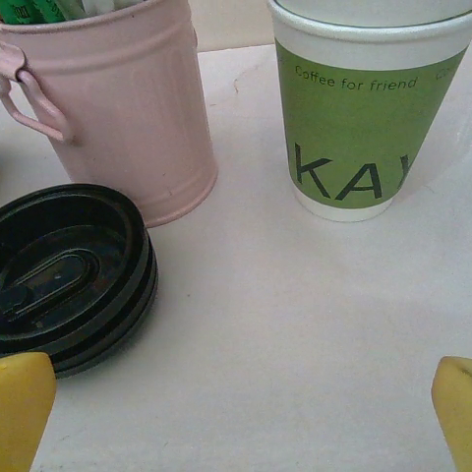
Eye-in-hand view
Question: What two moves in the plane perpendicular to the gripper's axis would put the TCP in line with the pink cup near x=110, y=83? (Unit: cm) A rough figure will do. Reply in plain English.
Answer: The alignment correction needed for the pink cup near x=110, y=83 in the end effector's frame is 6cm left and 6cm up.

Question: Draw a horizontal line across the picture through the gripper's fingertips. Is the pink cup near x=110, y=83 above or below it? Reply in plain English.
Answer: In the picture, the pink cup near x=110, y=83 is above the gripper's fingertips.

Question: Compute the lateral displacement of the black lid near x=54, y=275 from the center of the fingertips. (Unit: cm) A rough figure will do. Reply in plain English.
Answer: The lateral offset of the black lid near x=54, y=275 from the gripper fingertips is 9cm left.

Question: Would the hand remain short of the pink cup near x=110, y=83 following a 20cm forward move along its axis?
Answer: Nope

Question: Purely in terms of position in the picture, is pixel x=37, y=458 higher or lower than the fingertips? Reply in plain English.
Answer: Pixel x=37, y=458 is lower in the picture.

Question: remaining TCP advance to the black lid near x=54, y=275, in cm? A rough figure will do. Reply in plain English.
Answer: For the fingertips to be even with the black lid near x=54, y=275, the arm must advance 8cm.

